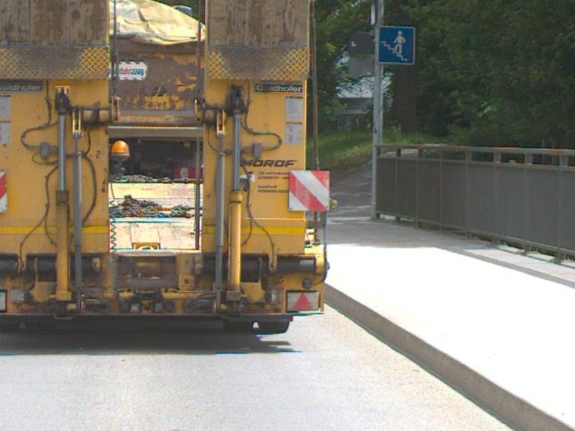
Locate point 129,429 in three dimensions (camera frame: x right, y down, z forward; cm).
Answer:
(-84, 112, 1437)

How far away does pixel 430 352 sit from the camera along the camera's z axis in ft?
63.6

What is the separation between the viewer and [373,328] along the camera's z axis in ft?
71.8

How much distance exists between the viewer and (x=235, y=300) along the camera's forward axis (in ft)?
61.9

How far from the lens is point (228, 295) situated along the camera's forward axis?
1898 centimetres

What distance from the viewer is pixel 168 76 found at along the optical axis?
97.8ft

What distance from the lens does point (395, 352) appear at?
19738mm

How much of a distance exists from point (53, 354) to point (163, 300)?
932 millimetres

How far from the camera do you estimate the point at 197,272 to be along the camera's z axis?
18.8 meters

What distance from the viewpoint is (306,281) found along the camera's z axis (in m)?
19.0

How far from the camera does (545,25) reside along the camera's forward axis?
37804 mm

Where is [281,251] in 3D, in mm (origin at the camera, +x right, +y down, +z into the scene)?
(-46, 247, 18864)

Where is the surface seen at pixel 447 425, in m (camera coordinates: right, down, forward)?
(0.87, 1.13, 14.77)
